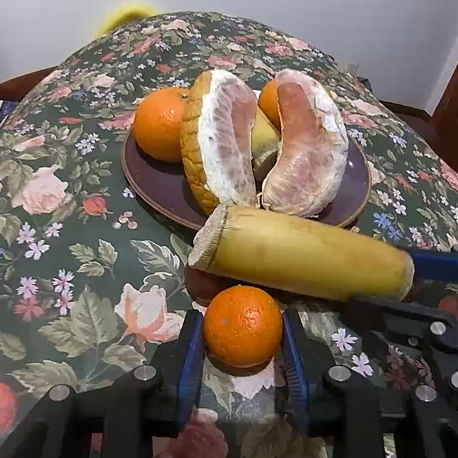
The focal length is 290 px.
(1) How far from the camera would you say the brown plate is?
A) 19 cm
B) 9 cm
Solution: A)
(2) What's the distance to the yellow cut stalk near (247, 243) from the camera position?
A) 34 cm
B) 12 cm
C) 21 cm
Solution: B)
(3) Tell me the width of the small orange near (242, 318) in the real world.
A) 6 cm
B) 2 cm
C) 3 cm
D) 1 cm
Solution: C)
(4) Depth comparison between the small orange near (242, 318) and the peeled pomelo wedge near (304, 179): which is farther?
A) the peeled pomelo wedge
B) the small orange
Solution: A)
